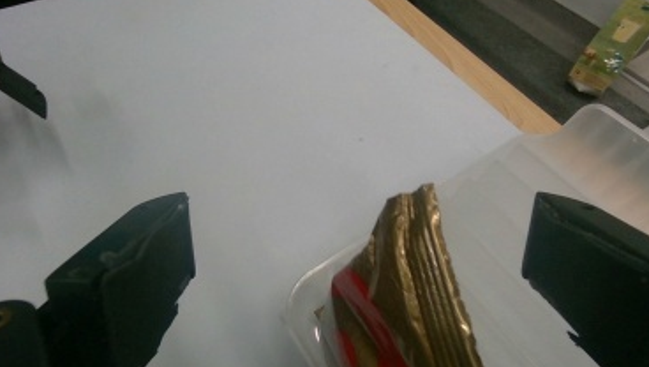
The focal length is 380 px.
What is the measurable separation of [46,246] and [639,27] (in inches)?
58.91

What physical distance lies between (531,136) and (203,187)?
0.251 m

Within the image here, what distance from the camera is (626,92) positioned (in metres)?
1.252

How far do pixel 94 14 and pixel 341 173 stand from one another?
0.336m

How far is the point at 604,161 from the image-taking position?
0.248 metres

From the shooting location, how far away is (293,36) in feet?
1.340

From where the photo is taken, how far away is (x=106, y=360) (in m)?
0.061

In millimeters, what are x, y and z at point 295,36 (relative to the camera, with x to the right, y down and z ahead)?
(-31, -156, 409)

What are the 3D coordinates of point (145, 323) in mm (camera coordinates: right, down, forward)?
(-33, 26, 70)

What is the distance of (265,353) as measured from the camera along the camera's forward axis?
0.789 ft

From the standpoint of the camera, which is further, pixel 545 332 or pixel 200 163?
pixel 200 163

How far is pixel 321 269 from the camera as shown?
270mm

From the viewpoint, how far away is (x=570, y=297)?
79mm

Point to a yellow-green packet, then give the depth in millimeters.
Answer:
[616, 43], 1145 millimeters

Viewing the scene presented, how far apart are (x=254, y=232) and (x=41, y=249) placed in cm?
15.5

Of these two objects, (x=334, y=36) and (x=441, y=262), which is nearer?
(x=441, y=262)

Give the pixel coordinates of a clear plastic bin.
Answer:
(589, 163)

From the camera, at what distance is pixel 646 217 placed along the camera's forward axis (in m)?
0.246

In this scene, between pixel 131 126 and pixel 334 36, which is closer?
pixel 131 126
